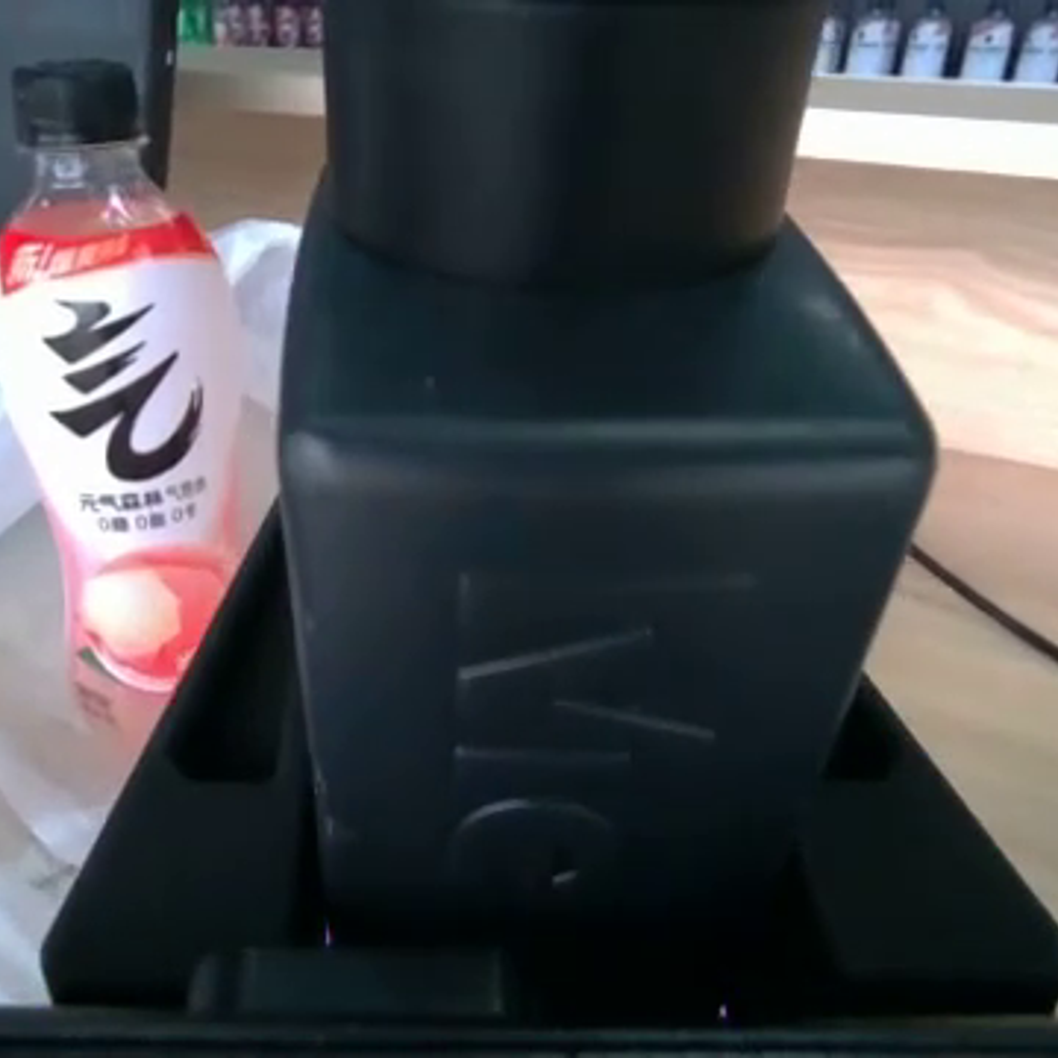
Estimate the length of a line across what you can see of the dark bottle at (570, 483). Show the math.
Real span ≈ 3.3 cm
Edge pixels: (283, 483), (927, 483)
Span in pixels = 927 - 283 = 644 px
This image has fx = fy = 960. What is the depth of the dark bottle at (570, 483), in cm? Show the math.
Distance = focal length × real span / span in pixels = 960 × 3.3 / 644 = 4.9 cm
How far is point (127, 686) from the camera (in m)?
0.287
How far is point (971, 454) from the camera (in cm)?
50.8
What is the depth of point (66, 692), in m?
0.330
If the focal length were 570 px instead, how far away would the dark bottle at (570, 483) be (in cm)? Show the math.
Distance = focal length × real span / span in pixels = 570 × 3.3 / 644 = 2.9 cm
